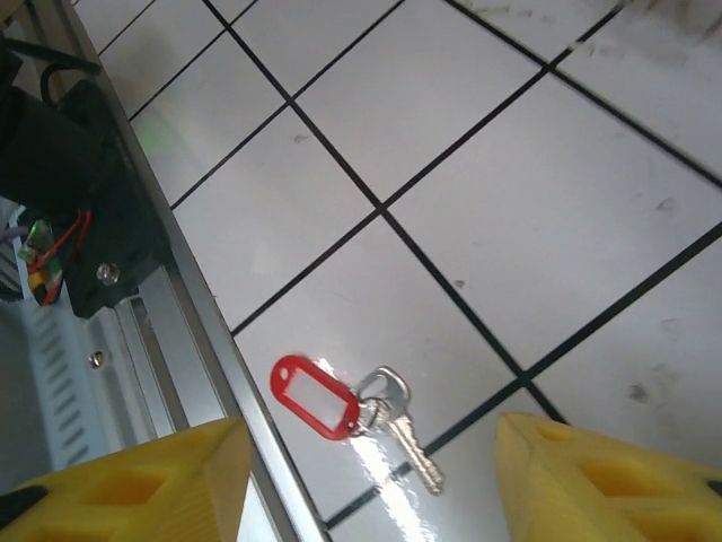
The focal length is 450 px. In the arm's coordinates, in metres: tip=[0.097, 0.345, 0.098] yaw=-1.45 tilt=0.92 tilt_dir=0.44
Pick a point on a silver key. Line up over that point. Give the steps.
Silver key: at (408, 444)
Spot straight below the gripper: (457, 449)
Gap right in the picture ~ -0.019 m
Gap up in the picture ~ 0.002 m
Picture right, in the arm's axes = (cos(yaw), sin(yaw)) = (cos(-1.45), sin(-1.45)) = (0.121, -0.993)
Picture up, in the arm's axes = (-sin(yaw), cos(yaw)) = (0.993, 0.121)
Move = gap right * picture right + gap up * picture up = -0.019 * (0.121, -0.993) + 0.002 * (0.993, 0.121) = (0.000, 0.019) m
Goal = tip + move = (0.097, 0.345) + (0.000, 0.019) = (0.097, 0.364) m
Length of the move = sqrt(0.000**2 + 0.019**2) = 0.019 m
Lined up before moving (within 0.02 m)? 0.019 < 0.02, so yes
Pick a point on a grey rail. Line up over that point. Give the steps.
Grey rail: at (181, 350)
Spot straight below the gripper: (457, 449)
Gap right in the picture ~ -0.140 m
Gap up in the picture ~ 0.051 m
Picture right, in the arm's axes = (cos(yaw), sin(yaw)) = (cos(-1.45), sin(-1.45)) = (0.121, -0.993)
Picture up, in the arm's axes = (-sin(yaw), cos(yaw)) = (0.993, 0.121)
Move = gap right * picture right + gap up * picture up = -0.140 * (0.121, -0.993) + 0.051 * (0.993, 0.121) = (0.034, 0.145) m
Goal = tip + move = (0.097, 0.345) + (0.034, 0.145) = (0.131, 0.490) m
Length of the move = sqrt(0.034**2 + 0.145**2) = 0.149 m
Lined up before moving (within 0.02 m)? 0.149 >= 0.02, so no
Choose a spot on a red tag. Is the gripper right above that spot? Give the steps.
Red tag: at (315, 396)
Spot straight below the gripper: (457, 449)
Gap right in the picture ~ -0.060 m
Gap up in the picture ~ 0.022 m
Picture right, in the arm's axes = (cos(yaw), sin(yaw)) = (cos(-1.45), sin(-1.45)) = (0.121, -0.993)
Picture up, in the arm's axes = (-sin(yaw), cos(yaw)) = (0.993, 0.121)
Move = gap right * picture right + gap up * picture up = -0.060 * (0.121, -0.993) + 0.022 * (0.993, 0.121) = (0.015, 0.062) m
Goal = tip + move = (0.097, 0.345) + (0.015, 0.062) = (0.112, 0.407) m
Length of the move = sqrt(0.015**2 + 0.062**2) = 0.064 m
Lined up (within 0.02 m)? 0.064 >= 0.02, so no
